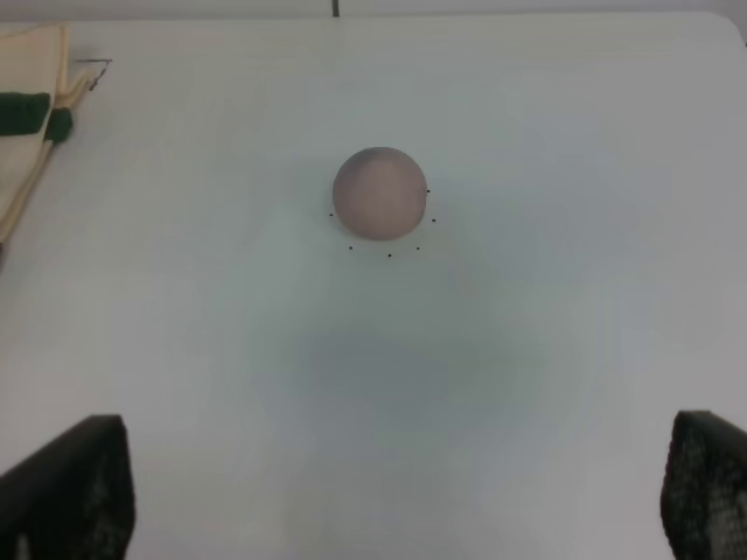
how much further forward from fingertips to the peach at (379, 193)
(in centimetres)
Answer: 33.5
